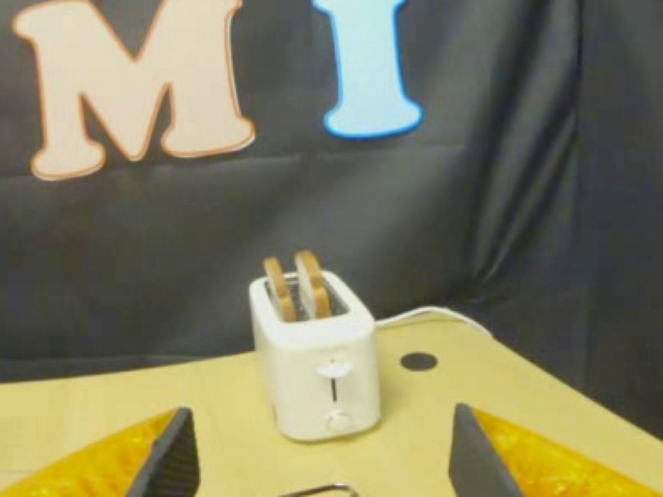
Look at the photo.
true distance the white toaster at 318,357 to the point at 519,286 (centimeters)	58.0
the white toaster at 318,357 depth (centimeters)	53.6
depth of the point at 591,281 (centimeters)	100.9
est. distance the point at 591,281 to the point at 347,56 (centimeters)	70.0
